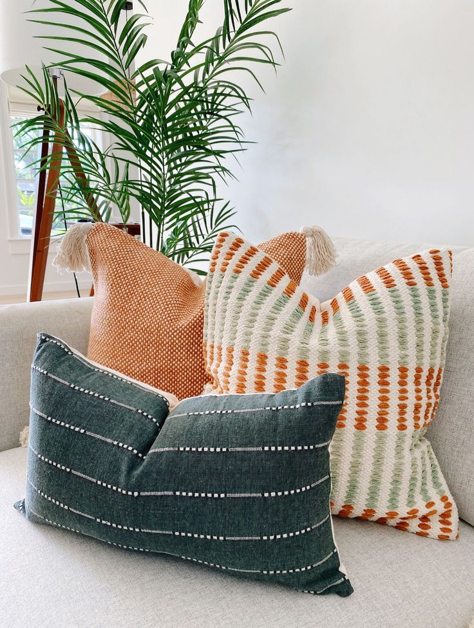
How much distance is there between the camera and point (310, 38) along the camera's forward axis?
1421 mm

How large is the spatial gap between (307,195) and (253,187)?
29 cm

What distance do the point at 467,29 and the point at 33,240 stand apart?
5.35 feet

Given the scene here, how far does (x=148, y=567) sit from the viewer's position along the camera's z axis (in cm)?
66

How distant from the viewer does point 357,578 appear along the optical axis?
647mm

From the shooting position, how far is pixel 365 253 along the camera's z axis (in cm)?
100

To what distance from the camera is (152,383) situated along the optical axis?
88 centimetres

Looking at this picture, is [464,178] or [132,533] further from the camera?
[464,178]

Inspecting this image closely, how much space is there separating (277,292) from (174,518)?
1.17 ft

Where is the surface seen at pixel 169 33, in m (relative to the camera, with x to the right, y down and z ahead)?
(-0.27, -1.13, 2.05)

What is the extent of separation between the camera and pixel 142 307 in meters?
0.90

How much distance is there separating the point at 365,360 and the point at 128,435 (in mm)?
334

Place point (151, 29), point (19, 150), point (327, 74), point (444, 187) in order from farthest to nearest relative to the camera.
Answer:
point (19, 150) > point (151, 29) > point (327, 74) > point (444, 187)

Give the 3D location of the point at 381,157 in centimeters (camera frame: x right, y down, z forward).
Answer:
(36, -40, 128)

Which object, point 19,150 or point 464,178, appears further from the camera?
point 19,150

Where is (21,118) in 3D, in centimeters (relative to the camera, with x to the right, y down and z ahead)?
(-178, -162, 420)

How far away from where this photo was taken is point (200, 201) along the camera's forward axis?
148cm

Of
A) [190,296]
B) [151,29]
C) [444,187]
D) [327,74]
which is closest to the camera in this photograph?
[190,296]

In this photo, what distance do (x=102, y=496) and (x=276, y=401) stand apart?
0.80ft

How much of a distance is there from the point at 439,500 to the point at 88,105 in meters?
4.30

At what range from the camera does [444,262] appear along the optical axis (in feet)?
2.48

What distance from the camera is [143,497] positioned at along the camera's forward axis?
23.7 inches

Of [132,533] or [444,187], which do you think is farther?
[444,187]
